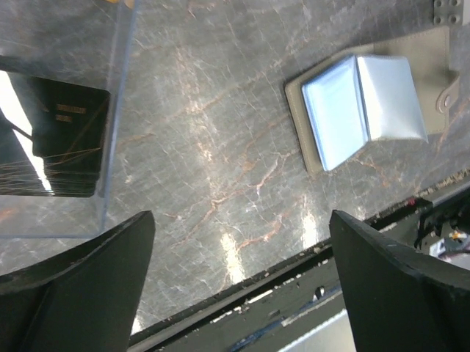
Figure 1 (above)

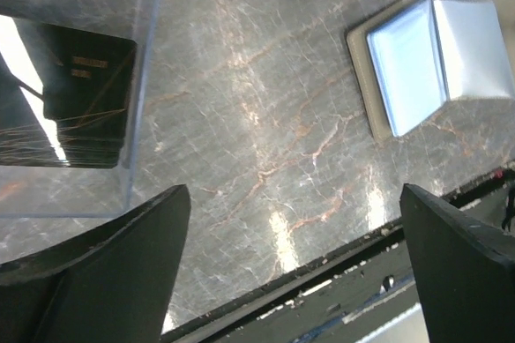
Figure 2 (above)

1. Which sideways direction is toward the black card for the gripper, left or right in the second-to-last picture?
left
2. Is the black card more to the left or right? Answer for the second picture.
left
